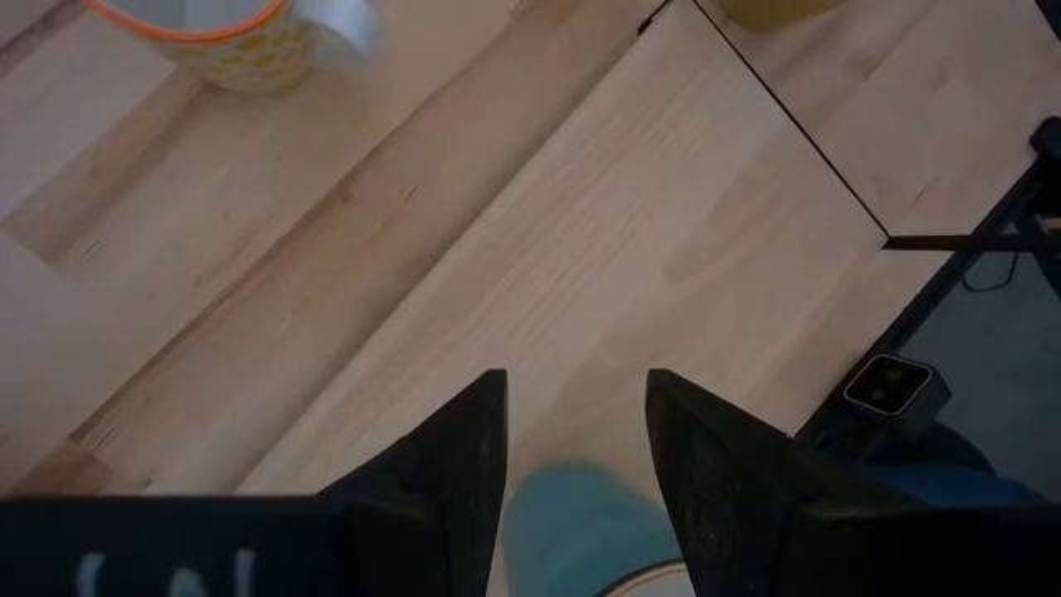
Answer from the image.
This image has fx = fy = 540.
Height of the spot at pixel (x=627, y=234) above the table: 0 mm
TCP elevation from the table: 175 mm
